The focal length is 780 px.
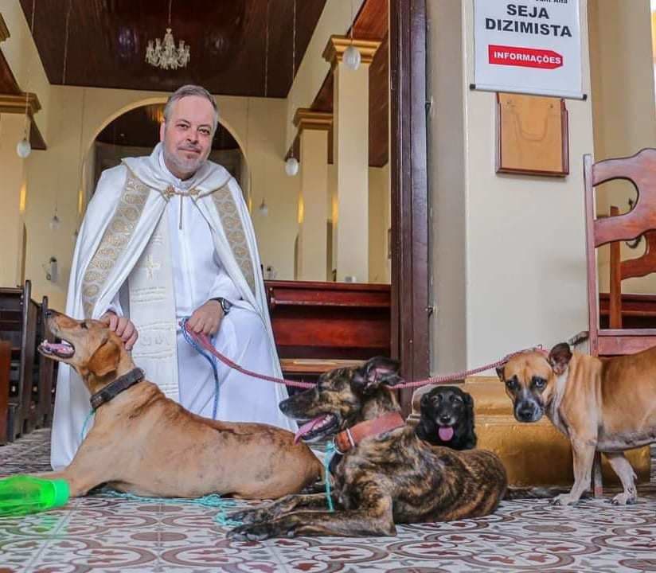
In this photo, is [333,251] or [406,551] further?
[333,251]

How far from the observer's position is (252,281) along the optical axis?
3900mm

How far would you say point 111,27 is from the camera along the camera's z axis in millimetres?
12453

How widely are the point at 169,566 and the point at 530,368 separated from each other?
1.60 m

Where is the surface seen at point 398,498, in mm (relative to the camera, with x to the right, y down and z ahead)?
(214, 643, 2375)

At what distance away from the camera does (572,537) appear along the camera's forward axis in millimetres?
2285

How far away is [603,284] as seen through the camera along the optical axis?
761 cm

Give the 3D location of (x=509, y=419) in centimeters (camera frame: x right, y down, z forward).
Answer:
(82, 59, 351)

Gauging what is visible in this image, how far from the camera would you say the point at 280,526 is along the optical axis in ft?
7.04

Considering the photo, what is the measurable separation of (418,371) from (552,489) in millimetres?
899

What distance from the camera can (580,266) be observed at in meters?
3.78

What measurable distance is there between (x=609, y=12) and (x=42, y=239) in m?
11.9

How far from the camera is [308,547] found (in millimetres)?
2049

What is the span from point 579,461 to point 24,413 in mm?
5597

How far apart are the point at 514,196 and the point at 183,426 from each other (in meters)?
1.92

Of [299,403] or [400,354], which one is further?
[400,354]

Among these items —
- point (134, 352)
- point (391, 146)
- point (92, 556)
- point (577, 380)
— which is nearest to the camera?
point (92, 556)

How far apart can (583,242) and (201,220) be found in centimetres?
189

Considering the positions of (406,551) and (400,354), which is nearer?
(406,551)

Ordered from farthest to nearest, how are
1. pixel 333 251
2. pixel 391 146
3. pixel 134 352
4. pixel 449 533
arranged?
1. pixel 333 251
2. pixel 391 146
3. pixel 134 352
4. pixel 449 533

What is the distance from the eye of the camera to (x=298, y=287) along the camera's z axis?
6.80m

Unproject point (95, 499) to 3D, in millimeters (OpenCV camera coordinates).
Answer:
(-857, 787, 2895)

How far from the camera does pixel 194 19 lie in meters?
12.0
